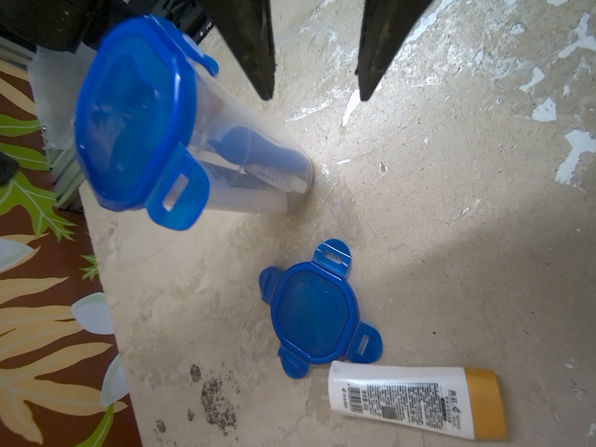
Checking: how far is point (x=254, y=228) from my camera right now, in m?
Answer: 0.271
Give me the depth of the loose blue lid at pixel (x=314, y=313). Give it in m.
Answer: 0.228
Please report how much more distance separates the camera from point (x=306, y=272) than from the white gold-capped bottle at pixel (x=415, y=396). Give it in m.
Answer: 0.063
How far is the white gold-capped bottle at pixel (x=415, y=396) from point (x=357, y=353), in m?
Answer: 0.052
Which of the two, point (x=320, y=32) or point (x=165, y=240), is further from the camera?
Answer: point (x=165, y=240)
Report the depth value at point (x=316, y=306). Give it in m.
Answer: 0.227
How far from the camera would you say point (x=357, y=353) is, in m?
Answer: 0.209
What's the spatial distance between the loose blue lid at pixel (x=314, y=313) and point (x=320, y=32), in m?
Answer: 0.250
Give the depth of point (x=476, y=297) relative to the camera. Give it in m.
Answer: 0.174
